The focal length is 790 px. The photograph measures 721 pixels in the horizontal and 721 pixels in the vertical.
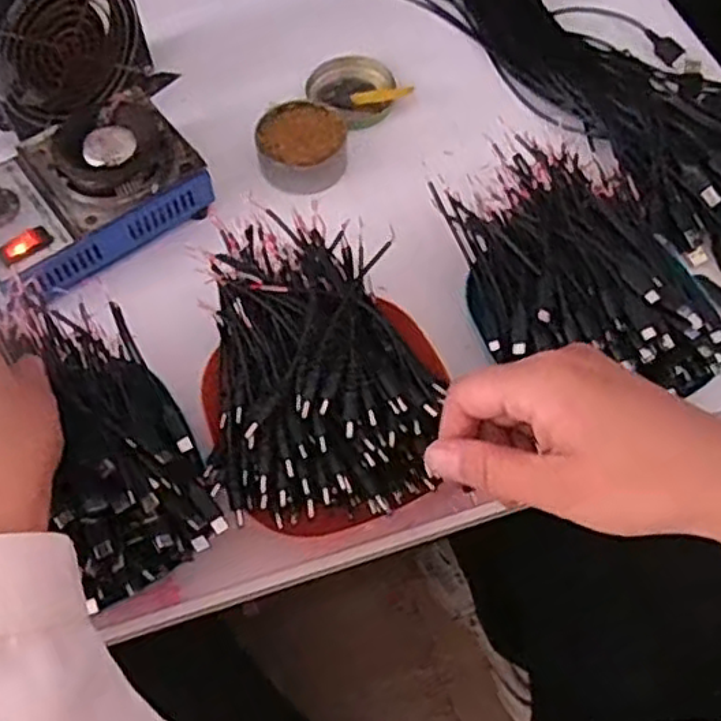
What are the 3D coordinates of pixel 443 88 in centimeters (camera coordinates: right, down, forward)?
(6.3, -20.8, 60.4)

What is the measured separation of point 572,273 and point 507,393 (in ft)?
0.47

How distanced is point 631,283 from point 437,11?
332 mm

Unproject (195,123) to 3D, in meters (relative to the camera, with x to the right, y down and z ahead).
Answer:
(-0.124, -0.179, 0.597)

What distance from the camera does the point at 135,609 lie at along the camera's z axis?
405 millimetres

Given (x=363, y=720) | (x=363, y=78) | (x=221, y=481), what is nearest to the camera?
(x=221, y=481)

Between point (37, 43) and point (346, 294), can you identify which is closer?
point (346, 294)

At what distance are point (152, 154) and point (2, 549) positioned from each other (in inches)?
11.90

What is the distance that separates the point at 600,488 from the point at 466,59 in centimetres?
41.8

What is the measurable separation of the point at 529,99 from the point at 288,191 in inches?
7.69

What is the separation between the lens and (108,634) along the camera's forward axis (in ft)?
1.32

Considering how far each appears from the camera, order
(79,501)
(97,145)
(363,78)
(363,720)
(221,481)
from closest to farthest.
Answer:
(79,501), (221,481), (97,145), (363,78), (363,720)

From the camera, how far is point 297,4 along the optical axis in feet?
2.14

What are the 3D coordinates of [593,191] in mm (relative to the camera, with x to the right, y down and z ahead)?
(145, -105, 493)

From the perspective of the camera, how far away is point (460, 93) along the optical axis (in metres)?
0.60

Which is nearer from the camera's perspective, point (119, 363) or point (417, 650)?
point (119, 363)

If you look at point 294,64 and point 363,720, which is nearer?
point 294,64

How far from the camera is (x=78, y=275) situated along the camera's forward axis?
1.582ft

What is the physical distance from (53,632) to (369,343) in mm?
202

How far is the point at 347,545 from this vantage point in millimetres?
453

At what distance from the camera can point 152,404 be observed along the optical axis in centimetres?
44.3

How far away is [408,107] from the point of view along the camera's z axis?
597 mm

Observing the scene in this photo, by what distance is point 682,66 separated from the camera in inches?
23.70
